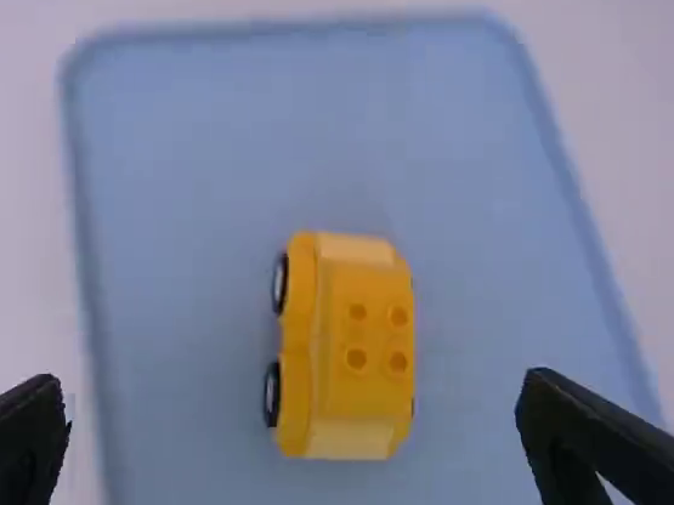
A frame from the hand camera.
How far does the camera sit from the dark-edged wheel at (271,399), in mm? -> 207
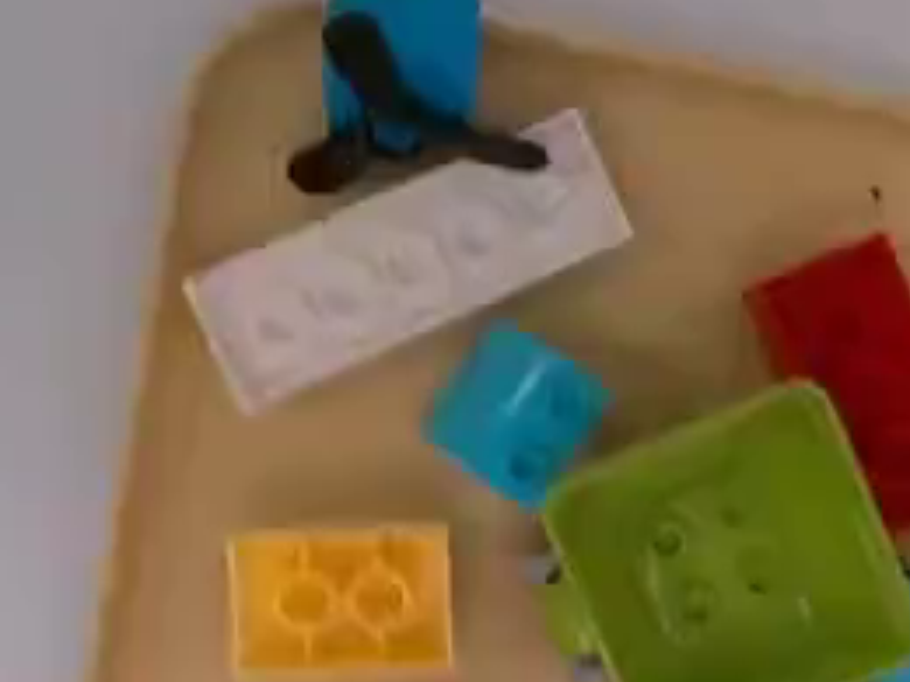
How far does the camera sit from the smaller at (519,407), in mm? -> 288
